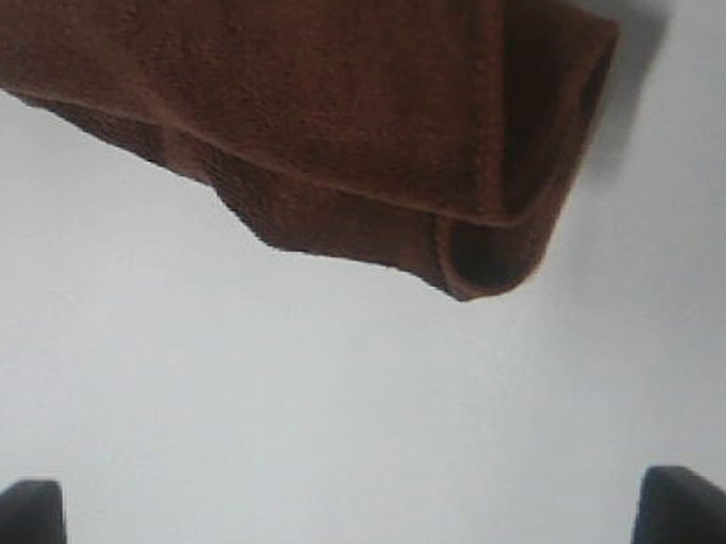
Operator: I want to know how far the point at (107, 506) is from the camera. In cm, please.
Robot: Its depth is about 30.3cm.
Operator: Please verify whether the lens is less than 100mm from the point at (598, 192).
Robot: No
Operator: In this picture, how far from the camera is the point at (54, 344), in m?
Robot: Maybe 0.301m.
